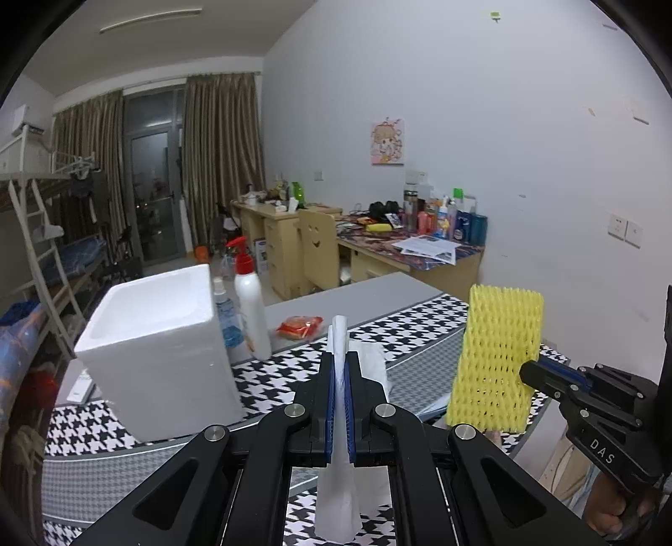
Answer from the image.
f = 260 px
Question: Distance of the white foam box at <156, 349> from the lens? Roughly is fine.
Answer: 0.20 m.

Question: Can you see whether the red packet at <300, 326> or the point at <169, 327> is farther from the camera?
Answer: The red packet at <300, 326>.

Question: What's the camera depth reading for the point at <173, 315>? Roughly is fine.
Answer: 0.34 m.

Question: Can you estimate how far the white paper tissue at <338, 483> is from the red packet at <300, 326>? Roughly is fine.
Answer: 0.38 m.

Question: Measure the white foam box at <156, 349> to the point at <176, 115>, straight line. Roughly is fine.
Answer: 4.06 m.

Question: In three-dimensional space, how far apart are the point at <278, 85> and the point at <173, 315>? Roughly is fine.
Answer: 3.42 m.

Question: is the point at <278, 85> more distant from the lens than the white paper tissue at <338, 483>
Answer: Yes.

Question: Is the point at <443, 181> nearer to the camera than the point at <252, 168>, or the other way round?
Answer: The point at <443, 181>.

